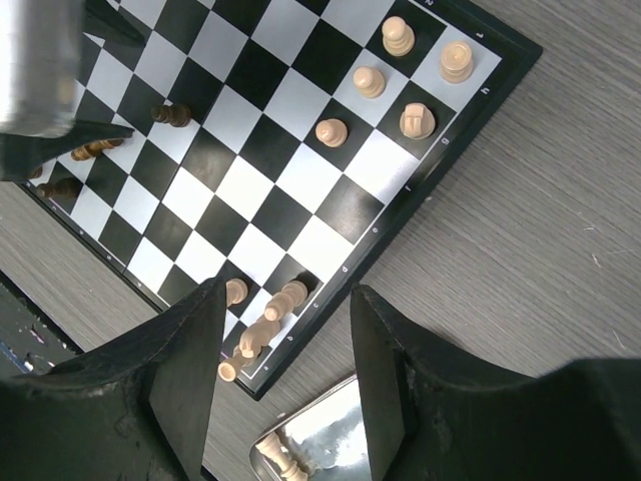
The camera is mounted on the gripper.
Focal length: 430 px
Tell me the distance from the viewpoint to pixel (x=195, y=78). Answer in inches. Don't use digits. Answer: eleven inches
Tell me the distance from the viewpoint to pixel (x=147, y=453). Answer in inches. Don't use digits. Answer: three inches
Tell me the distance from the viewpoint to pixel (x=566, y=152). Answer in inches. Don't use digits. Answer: ten inches
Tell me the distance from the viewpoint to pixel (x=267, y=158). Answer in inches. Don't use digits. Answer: eleven inches
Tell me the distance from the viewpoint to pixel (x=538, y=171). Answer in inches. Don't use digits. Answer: ten inches
